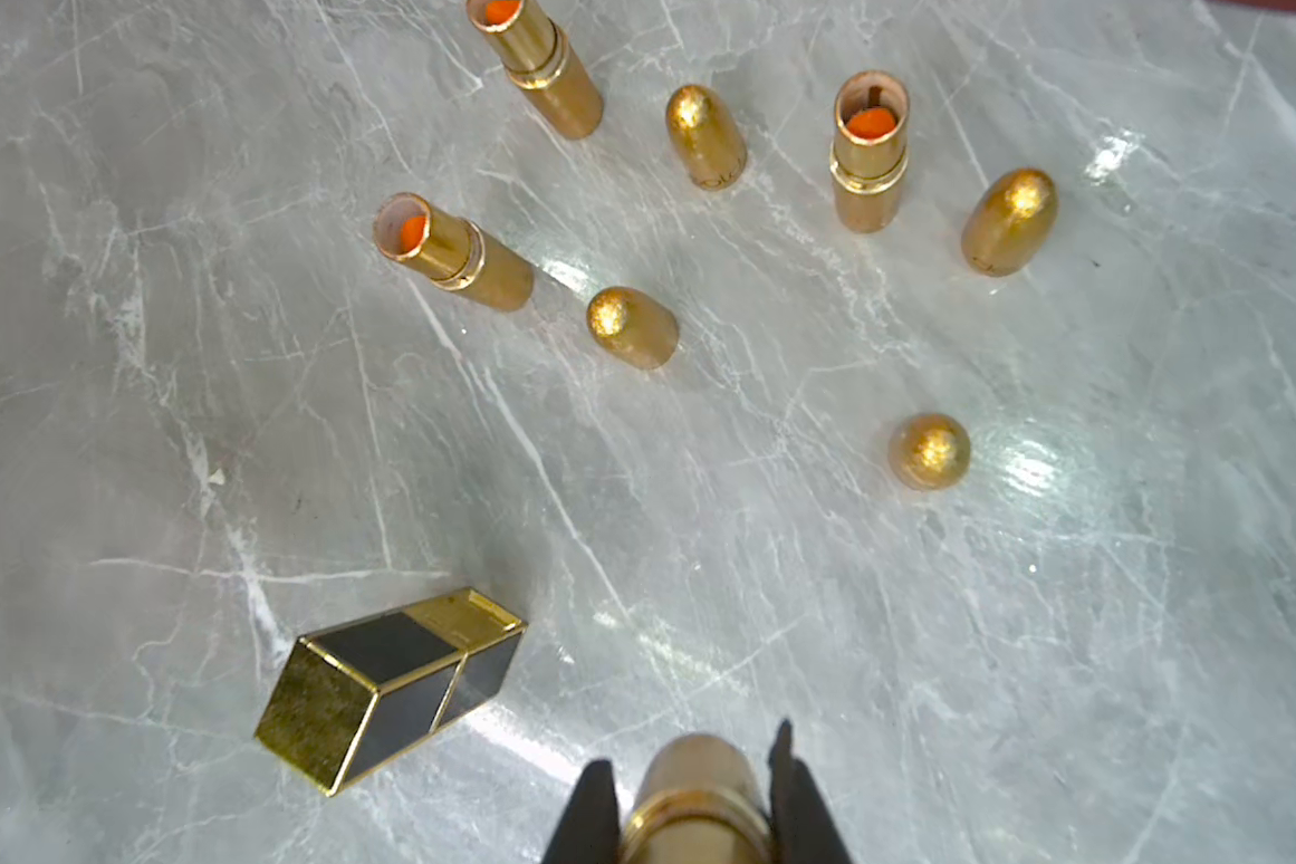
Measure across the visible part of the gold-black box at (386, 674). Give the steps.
True size: about 3.2 cm
Edges: (353, 621), (426, 737)
Apparent size = sqrt((426 - 353)^2 + (737 - 621)^2) = 137 px
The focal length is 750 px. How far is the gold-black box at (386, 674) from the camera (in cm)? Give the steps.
Depth = focal length * true size / apparent size = 750 * 3.2 / 137 = 17.5 cm
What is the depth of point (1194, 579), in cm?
19.3
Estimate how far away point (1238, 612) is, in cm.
19.0
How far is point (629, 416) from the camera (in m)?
0.230
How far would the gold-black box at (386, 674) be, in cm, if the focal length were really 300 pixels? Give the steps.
Depth = focal length * true size / apparent size = 300 * 3.2 / 137 = 7.0 cm
